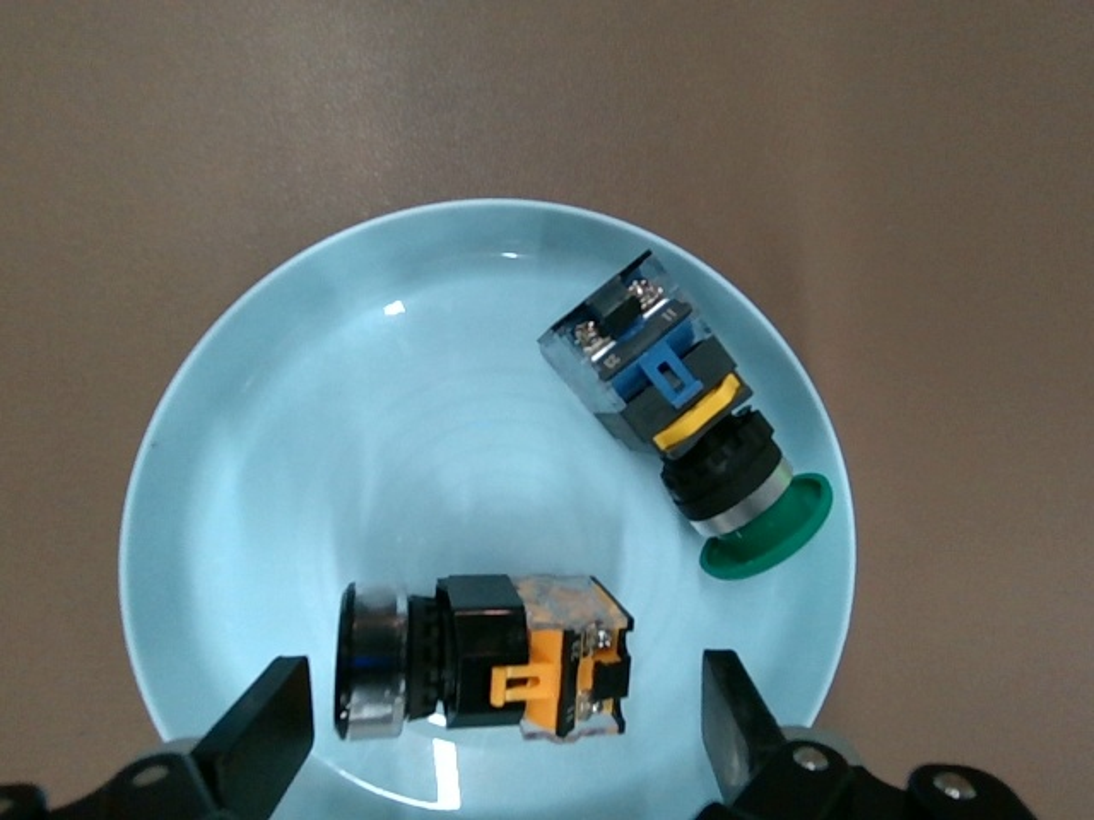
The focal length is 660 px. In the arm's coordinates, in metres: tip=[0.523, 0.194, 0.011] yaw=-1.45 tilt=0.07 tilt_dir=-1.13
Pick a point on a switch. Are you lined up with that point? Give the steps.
Switch: pixel (486, 658)
Where the gripper would land: (510, 667)
Error right in the image ≈ -0.005 m
Error up in the image ≈ 0.009 m
Image right, in the arm's axes = (cos(yaw), sin(yaw)) = (cos(-1.45), sin(-1.45)) = (0.121, -0.993)
Image up, in the arm's axes = (-sin(yaw), cos(yaw)) = (0.993, 0.121)
Move = error right × image right + error up × image up = -0.005 × (0.121, -0.993) + 0.009 × (0.993, 0.121) = (0.008, 0.006) m
Goal = tip + move = (0.523, 0.194) + (0.008, 0.006) = (0.531, 0.200) m
Length of the move = √(0.008² + 0.006²) = 0.010 m
Lined up (within 0.02 m)? 0.010 < 0.02, so yes
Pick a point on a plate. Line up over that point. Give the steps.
Plate: pixel (289, 446)
Where the gripper would land: (510, 667)
Error right in the image ≈ -0.058 m
Error up in the image ≈ 0.054 m
Image right, in the arm's axes = (cos(yaw), sin(yaw)) = (cos(-1.45), sin(-1.45)) = (0.121, -0.993)
Image up, in the arm's axes = (-sin(yaw), cos(yaw)) = (0.993, 0.121)
Move = error right × image right + error up × image up = -0.058 × (0.121, -0.993) + 0.054 × (0.993, 0.121) = (0.047, 0.064) m
Goal = tip + move = (0.523, 0.194) + (0.047, 0.064) = (0.570, 0.258) m
Length of the move = √(0.047² + 0.064²) = 0.079 m
Lined up before moving (within 0.02 m)? 0.079 ≥ 0.02, so no
